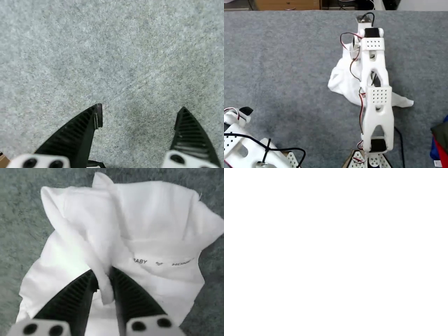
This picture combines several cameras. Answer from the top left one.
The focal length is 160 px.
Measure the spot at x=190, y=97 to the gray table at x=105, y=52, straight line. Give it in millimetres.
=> roughly 112 mm
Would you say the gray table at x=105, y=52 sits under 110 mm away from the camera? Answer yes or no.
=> no
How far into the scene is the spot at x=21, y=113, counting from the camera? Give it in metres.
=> I'd estimate 0.189 m.
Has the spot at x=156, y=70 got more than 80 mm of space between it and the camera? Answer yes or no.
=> yes
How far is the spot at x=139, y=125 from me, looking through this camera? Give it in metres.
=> It's about 0.189 m away.
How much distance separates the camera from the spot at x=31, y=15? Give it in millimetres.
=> Roughly 171 mm.
